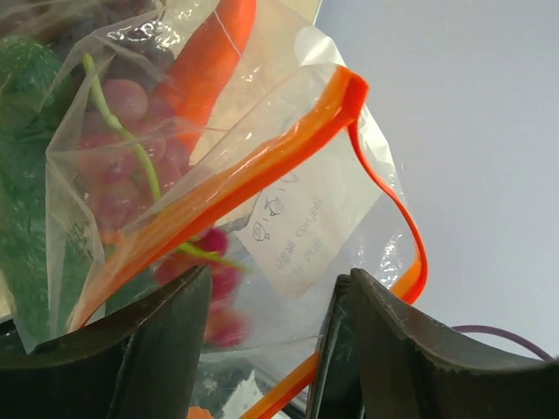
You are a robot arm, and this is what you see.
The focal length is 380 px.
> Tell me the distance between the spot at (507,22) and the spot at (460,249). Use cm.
29.3
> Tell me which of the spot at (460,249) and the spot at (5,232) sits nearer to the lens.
spot at (5,232)
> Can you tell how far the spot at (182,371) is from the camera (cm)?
11.2
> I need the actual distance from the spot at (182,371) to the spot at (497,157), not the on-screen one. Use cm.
48.8
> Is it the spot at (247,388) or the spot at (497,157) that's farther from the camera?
spot at (497,157)
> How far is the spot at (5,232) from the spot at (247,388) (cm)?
28.4
